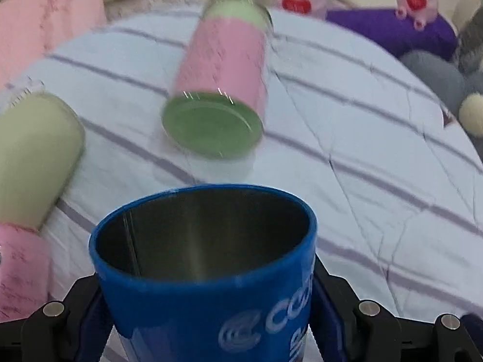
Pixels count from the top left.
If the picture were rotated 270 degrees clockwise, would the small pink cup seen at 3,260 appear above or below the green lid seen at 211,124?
below

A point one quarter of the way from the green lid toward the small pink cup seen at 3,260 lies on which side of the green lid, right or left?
left

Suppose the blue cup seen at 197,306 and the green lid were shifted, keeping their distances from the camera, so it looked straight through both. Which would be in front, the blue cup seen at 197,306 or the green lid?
the blue cup

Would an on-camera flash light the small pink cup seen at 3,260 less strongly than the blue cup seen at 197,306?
yes

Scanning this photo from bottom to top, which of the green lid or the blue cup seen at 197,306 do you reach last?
the green lid

